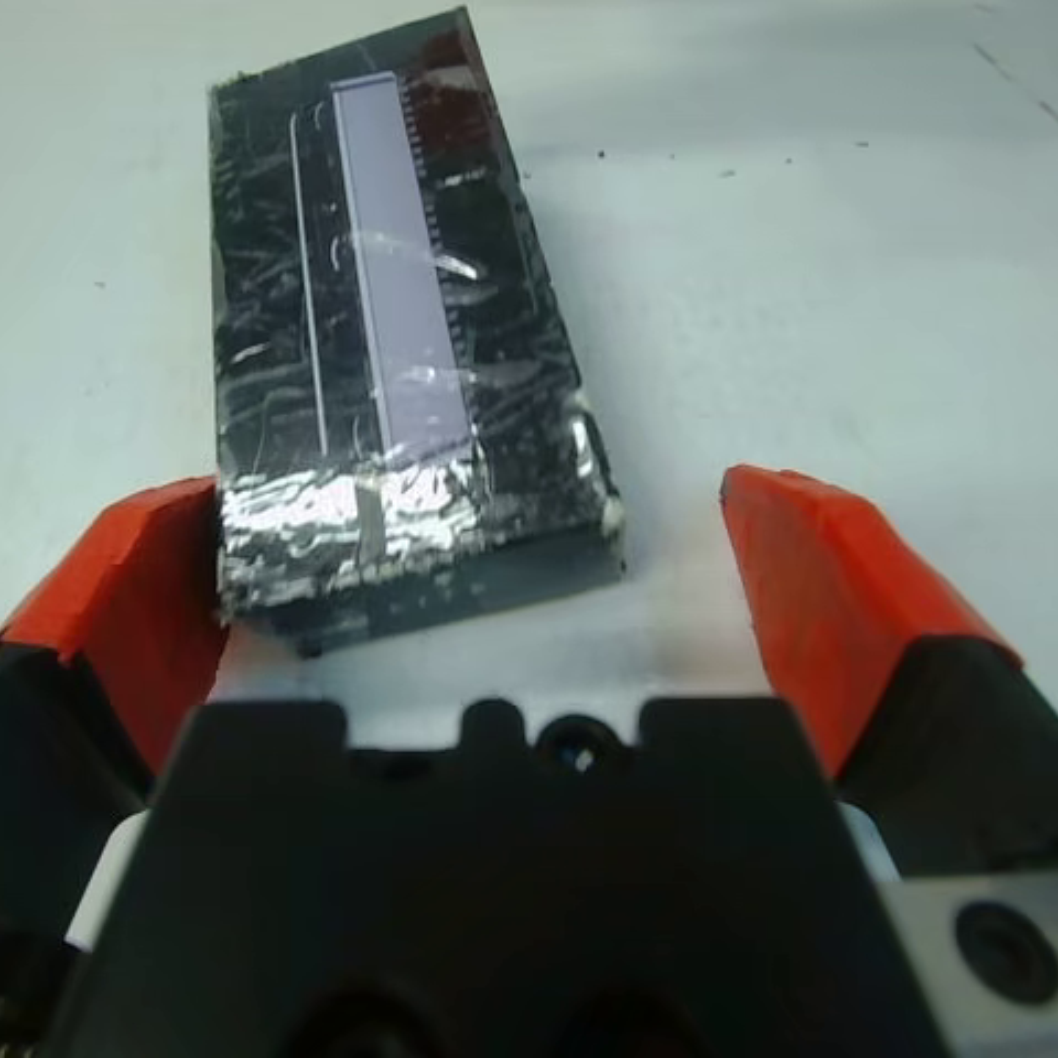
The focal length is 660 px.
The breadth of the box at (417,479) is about 57 millimeters.
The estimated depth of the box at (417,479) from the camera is 97 millimeters.
